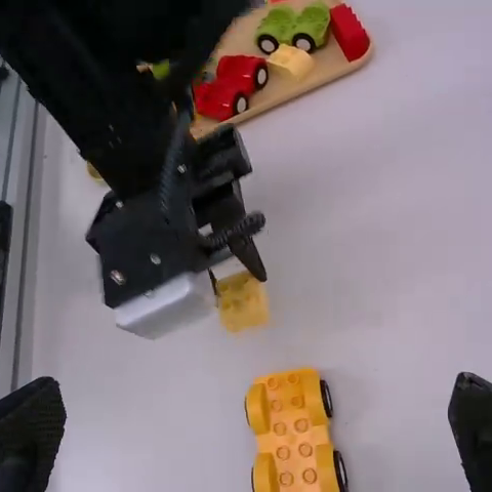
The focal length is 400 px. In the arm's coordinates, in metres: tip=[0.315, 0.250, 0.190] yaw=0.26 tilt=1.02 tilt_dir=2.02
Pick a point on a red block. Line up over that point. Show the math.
Red block: pixel (352, 38)
Where the gripper would land: (356, 458)
Offset right in the image ≈ 0.056 m
Offset up in the image ≈ 0.405 m
Image right, in the arm's axes = (cos(yaw), sin(yaw)) = (cos(0.26), sin(0.26)) = (0.966, 0.257)
Image up, in the arm's axes = (-sin(yaw), cos(yaw)) = (-0.257, 0.966)
Move = offset right × image right + offset up × image up = 0.056 × (0.966, 0.257) + 0.405 × (-0.257, 0.966) = (-0.050, 0.406) m
New position = tip + move = (0.315, 0.250) + (-0.050, 0.406) = (0.265, 0.656) m
Length of the move = √((-0.050)² + 0.406²) = 0.409 m
Lined up before moving (within 0.02 m)? 0.409 ≥ 0.02, so no
